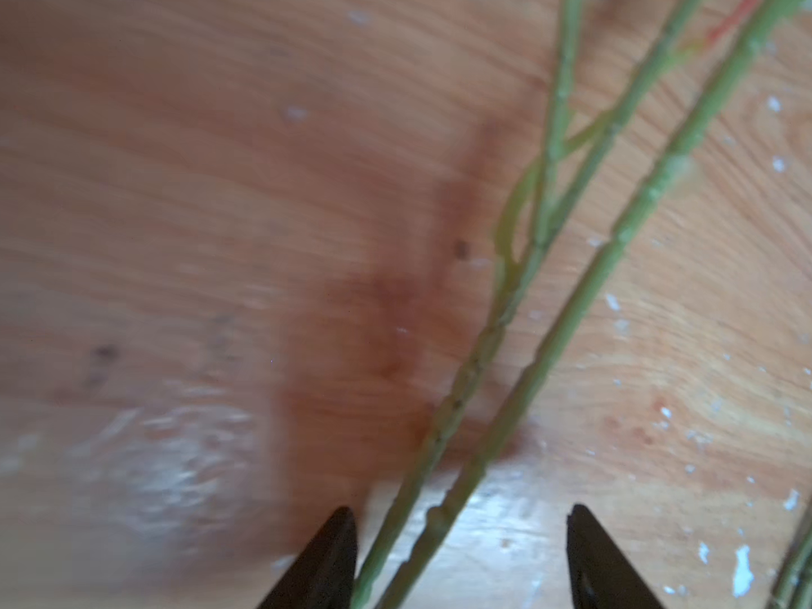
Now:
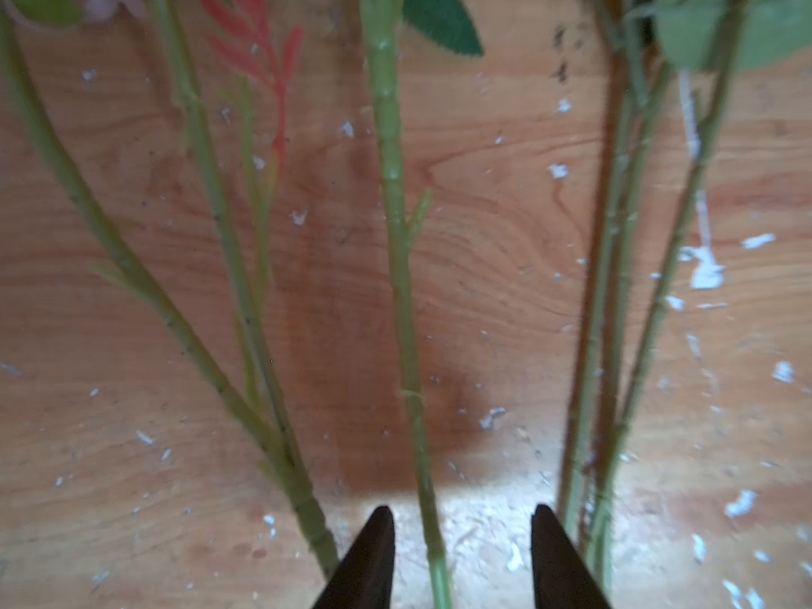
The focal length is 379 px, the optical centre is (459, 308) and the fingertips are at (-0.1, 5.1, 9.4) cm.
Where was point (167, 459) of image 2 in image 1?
[622, 329]
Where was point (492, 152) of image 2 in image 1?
out of view
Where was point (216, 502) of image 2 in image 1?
[638, 383]
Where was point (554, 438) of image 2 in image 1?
out of view
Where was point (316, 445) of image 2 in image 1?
[718, 361]
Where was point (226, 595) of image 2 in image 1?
[612, 469]
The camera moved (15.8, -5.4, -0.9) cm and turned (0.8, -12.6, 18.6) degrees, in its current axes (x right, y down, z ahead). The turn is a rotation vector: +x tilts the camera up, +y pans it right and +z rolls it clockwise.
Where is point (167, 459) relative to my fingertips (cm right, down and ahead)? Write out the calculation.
In image 1: (622, 329)
Lens distortion: small
Corrected for the turn = (622, 329) rotated by (-0.8, 12.6, -18.6) degrees = (730, 263)
Parallax in x = 730 - 167 = 563 px
Pixels from centre = 730 - 459 = 271 px
Depth = (focal length * move right - pixels from centre * move ahead) / parallax = (379 * 15.8 - 271 * (-0.9)) / 563 = (5988.2 - (-243.9)) / 563 = 6232.1 / 563 = 11.1 cm
Right of the camera ~ -8.6 cm
Down from the camera ~ 4.1 cm
From the fingertips = (right, down, depth) - fingertips = (-8.6, 4.1, 11.1) - (-0.1, 5.1, 9.4) = (-8.5, -1.0, 1.7) cm
Would the fingertips close on that exact spot? no
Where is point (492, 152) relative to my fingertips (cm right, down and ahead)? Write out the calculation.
In image 1: out of view, so can't triangulate
Depth by eye ~ 11.6 cm
Right of the camera ~ 1.0 cm
Down from the camera ~ -4.5 cm
From the fingertips = (right, down, depth) - fingertips = (1.0, -4.5, 11.6) - (-0.1, 5.1, 9.4) = (1.1, -9.6, 2.2) cm
Would the fingertips close on that exact spot? no
